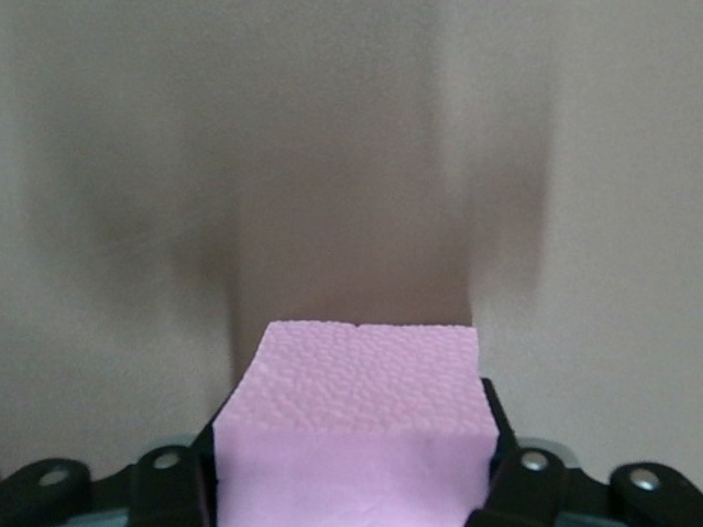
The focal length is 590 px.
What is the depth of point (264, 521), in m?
0.119
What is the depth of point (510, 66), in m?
0.160
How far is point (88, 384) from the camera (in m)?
0.171
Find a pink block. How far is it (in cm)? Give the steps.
Position in the image: (356, 430)
Edges: (216, 441), (494, 441)
Size in pixels = 494 - 216 = 278 px
Physical size ≈ 5.6 cm
Depth = focal length * physical size / size in pixels = 590 * 5.6 / 278 = 11.9 cm
